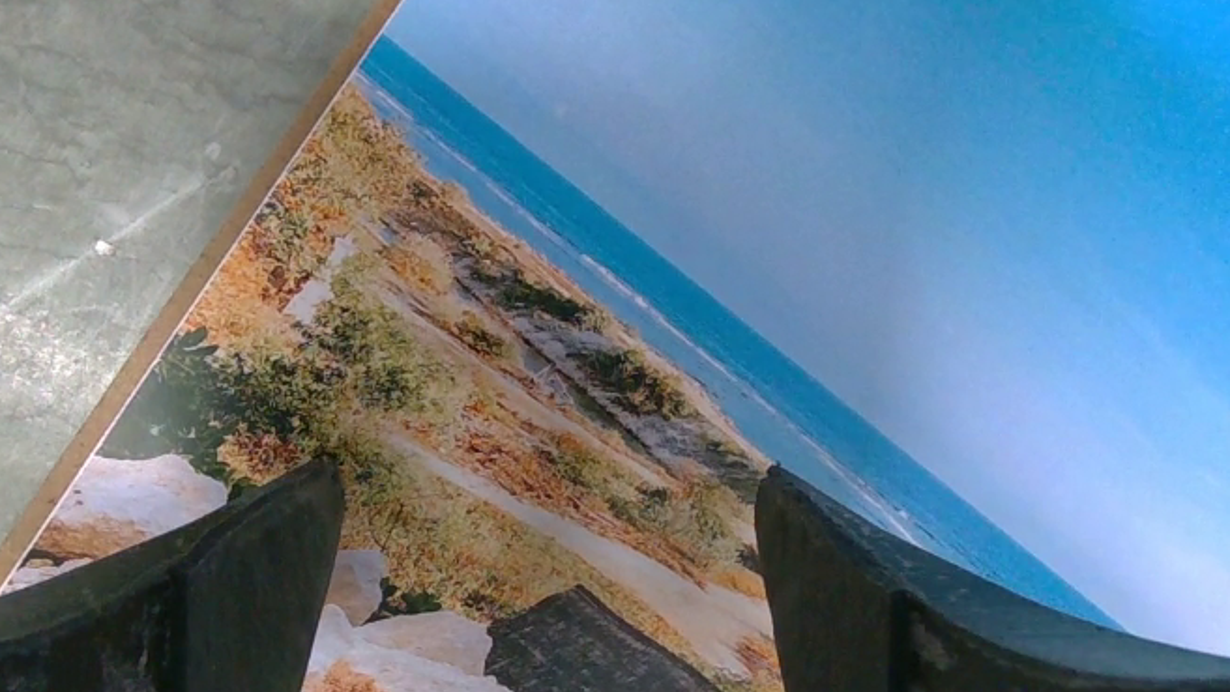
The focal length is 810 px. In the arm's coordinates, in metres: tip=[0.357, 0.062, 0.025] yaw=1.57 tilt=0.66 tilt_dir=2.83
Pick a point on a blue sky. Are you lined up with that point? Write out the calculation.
Blue sky: at (989, 148)
Spot straight below the gripper: (531, 453)
Error right in the picture ≈ 0.094 m
Error up in the picture ≈ 0.060 m
Picture right, in the arm's axes = (cos(yaw), sin(yaw)) = (cos(1.57), sin(1.57)) = (0.001, 1.000)
Picture up, in the arm's axes = (-sin(yaw), cos(yaw)) = (-1.000, 0.001)
Move = error right × picture right + error up × picture up = 0.094 × (0.001, 1.000) + 0.060 × (-1.000, 0.001) = (-0.060, 0.094) m
Target = tip + move = (0.357, 0.062) + (-0.060, 0.094) = (0.297, 0.156) m
Length of the move = √((-0.060)² + 0.094²) = 0.112 m
Lined up (within 0.02 m)? 0.112 ≥ 0.02, so no
